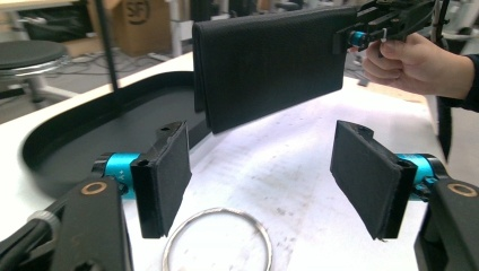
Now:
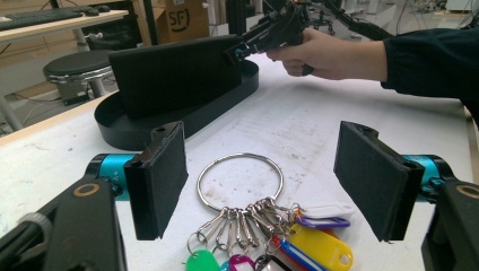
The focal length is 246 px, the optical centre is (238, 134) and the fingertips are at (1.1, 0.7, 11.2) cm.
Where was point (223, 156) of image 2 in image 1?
[196, 213]
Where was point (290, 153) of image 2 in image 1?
[275, 206]
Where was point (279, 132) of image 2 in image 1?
[260, 176]
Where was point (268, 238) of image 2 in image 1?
out of view
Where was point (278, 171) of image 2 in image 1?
[263, 234]
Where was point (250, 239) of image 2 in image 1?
out of view
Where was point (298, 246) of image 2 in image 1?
out of view
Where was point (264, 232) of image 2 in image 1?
out of view
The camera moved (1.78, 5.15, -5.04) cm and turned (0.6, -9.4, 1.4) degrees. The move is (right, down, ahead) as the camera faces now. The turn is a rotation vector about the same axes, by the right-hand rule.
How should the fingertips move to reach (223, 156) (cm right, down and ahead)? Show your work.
Same point in image 1: (196, 213)
Lens distortion: small
Corrected for the turn = (196, 213) rotated by (-0.6, 9.4, -1.4) degrees = (239, 215)
Disparity in y = 215 − 156 = 59 px
Pixels from centre = 215 − 134 = 81 px
Depth = (focal length × move down − pixels from centre × move ahead) / disparity = (246 × 5.15 − 81 × (-5.04)) / 59 = (1266.9 − (-408.24)) / 59 = 1675.14 / 59 = 28.4 cm
Right of the camera = (x − centre x) × depth / focal length = (223 − 238) × 28.4 / 246 = -1.7 cm
Down from the camera = (y − centre y) × depth / focal length = (156 − 134) × 28.4 / 246 = 2.5 cm
From the fingertips = (right, down, depth) − fingertips = (-1.7, 2.5, 28.4) − (1.1, 0.7, 11.2) = (-2.8, 1.8, 17.2) cm
If I closed now, would that point be between the fingertips? no
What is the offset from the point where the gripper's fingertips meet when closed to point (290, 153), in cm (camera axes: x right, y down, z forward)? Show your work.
Same point in image 1: (275, 206)
Lens distortion: small
Corrected for the turn = (275, 206) rotated by (-0.6, 9.4, -1.4) degrees = (320, 210)
Disparity in y = 210 − 153 = 57 px
Pixels from centre = 210 − 134 = 76 px
Depth = (focal length × move down − pixels from centre × move ahead) / disparity = (246 × 5.15 − 76 × (-5.04)) / 57 = (1266.9 − (-383.04)) / 57 = 1649.94 / 57 = 28.9 cm
Right of the camera = (x − centre x) × depth / focal length = (290 − 238) × 28.9 / 246 = 6.1 cm
Down from the camera = (y − centre y) × depth / focal length = (153 − 134) × 28.9 / 246 = 2.2 cm
From the fingertips = (right, down, depth) − fingertips = (6.1, 2.2, 28.9) − (1.1, 0.7, 11.2) = (5.0, 1.5, 17.7) cm
If I closed now, would that point be between the fingertips? no
